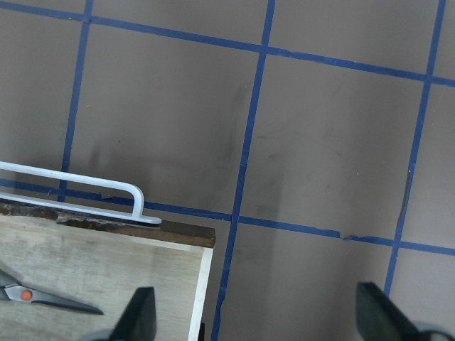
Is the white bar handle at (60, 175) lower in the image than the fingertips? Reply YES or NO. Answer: NO
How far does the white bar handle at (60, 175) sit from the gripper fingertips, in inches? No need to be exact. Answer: 9
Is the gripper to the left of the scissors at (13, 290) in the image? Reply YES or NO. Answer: NO
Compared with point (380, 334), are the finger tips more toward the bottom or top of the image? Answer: top
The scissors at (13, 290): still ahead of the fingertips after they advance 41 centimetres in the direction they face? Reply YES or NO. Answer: NO
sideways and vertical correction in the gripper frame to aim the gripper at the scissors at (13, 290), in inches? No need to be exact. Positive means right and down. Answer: -9, 3
